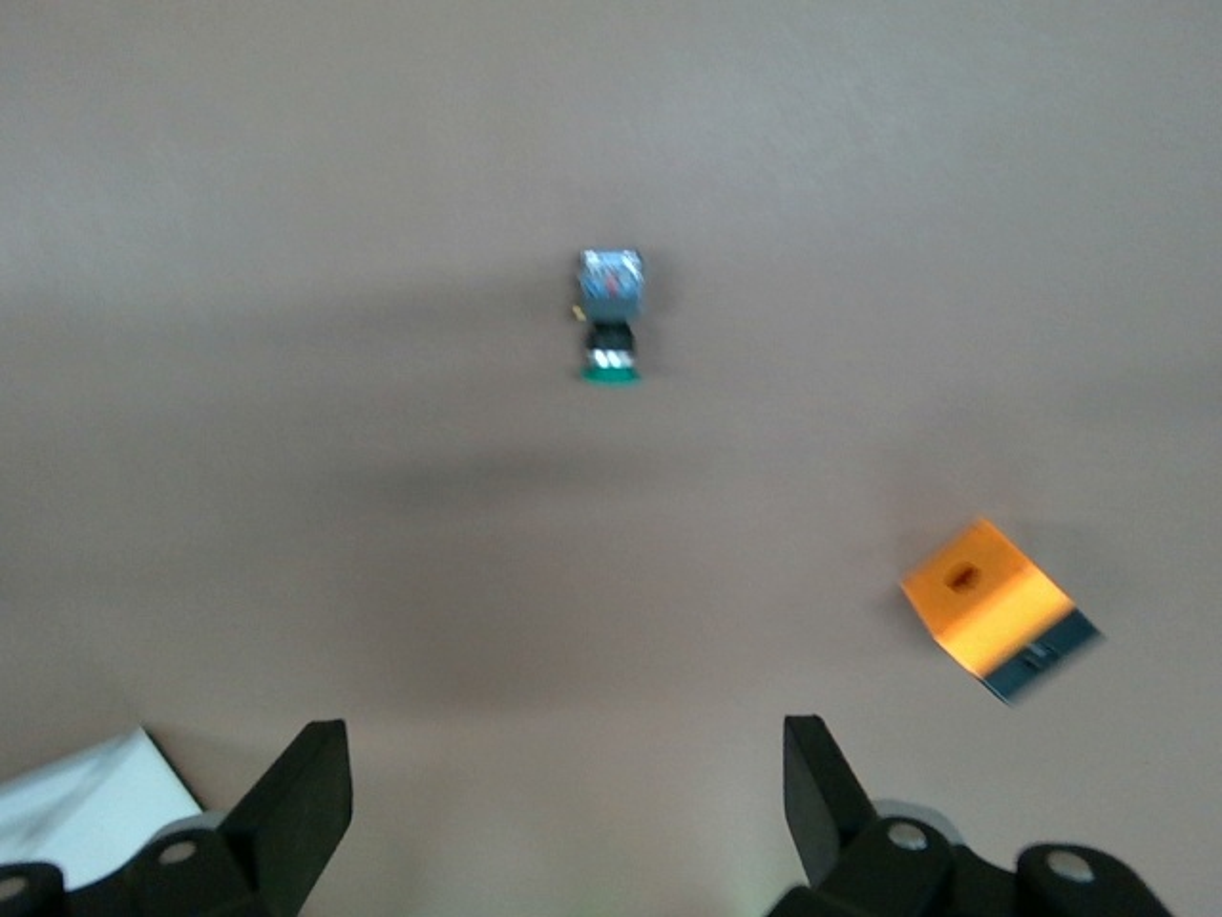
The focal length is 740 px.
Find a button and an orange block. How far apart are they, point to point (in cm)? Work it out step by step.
Button: pixel (611, 316), depth: about 43.7 cm
Orange block: pixel (993, 612), depth: about 43.0 cm
Offset in the image plane: about 28.3 cm
Depth offset = 43.7 - 43.0 = 0.7 cm
Distance = sqrt(offset in the image plane^2 + depth offset^2) = sqrt(28.3^2 + 0.7^2) = 28.3 cm
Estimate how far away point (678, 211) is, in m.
0.434
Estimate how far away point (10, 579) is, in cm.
54.2
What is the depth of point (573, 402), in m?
0.476
